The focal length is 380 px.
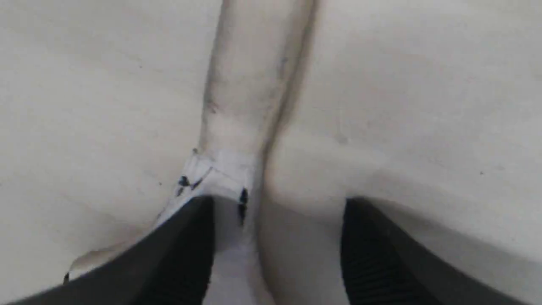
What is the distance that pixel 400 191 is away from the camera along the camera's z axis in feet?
0.371

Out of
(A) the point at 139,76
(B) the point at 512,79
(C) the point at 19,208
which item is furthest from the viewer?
(C) the point at 19,208

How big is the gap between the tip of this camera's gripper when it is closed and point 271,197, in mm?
9

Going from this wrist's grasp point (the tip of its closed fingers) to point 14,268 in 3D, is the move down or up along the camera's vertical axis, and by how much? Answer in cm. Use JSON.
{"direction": "down", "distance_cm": 2.5}

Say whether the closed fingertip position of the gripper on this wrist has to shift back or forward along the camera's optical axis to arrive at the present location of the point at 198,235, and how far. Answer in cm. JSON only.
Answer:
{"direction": "back", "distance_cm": 2.0}

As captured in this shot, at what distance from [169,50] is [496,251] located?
0.381 ft

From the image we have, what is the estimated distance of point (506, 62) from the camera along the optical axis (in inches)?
3.96

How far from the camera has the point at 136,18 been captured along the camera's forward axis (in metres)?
0.124

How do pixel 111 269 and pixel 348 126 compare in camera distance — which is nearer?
pixel 111 269

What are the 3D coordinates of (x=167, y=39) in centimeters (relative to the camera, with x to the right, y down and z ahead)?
(-3.4, -3.4, 12.3)

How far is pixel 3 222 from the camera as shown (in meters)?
0.153

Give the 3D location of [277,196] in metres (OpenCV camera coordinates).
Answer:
(0.002, 0.017, 0.122)

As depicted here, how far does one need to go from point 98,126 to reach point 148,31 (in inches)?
1.51

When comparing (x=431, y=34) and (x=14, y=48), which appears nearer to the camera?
(x=431, y=34)

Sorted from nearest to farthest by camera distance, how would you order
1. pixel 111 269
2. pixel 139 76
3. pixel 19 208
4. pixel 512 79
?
pixel 111 269 → pixel 512 79 → pixel 139 76 → pixel 19 208

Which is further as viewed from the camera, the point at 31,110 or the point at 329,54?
the point at 31,110

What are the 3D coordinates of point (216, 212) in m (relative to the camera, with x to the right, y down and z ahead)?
(-0.017, 0.022, 0.119)

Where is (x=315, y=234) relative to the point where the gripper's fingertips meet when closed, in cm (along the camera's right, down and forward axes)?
(1.2, 0.3, 0.1)

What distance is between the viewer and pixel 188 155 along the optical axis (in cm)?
12.8

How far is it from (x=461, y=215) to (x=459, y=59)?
44 millimetres

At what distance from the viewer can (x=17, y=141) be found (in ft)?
0.474

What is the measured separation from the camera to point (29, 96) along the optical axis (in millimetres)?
139

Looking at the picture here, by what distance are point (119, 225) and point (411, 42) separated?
0.116 metres

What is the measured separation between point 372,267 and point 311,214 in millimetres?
33

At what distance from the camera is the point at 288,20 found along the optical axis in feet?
0.334

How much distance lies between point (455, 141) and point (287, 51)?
0.054m

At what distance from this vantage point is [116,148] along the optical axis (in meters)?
0.134
